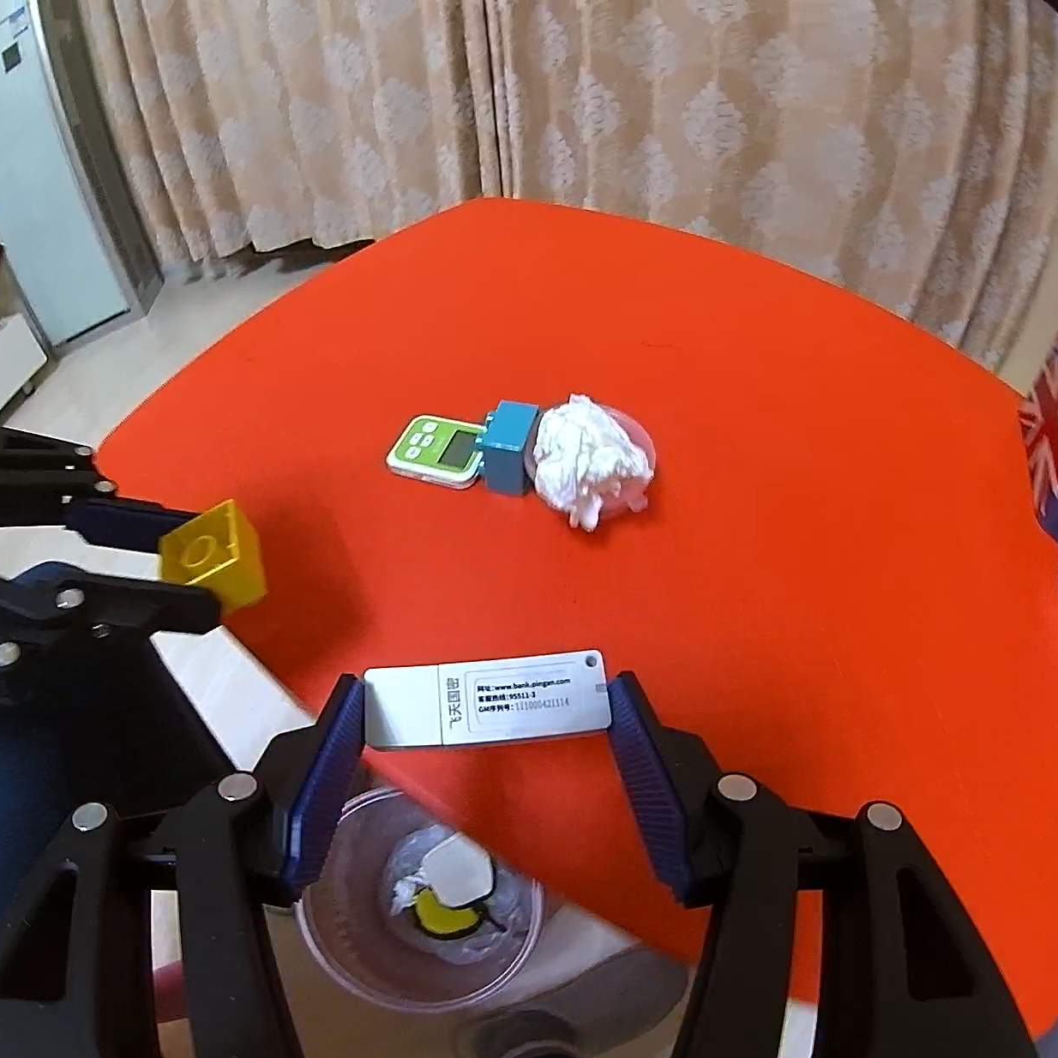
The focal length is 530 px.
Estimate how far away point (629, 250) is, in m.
0.408
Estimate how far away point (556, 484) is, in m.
0.199
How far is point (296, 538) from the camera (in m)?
0.246
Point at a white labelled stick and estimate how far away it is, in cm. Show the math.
Position in the image: (489, 701)
Edges: (482, 660), (489, 744)
Apparent span = sqrt((489 - 482)^2 + (744 - 660)^2) = 84 px
Physical span: about 1.9 cm
Distance from the camera = focal length * physical span / apparent span = 530 * 1.9 / 84 = 12.0 cm
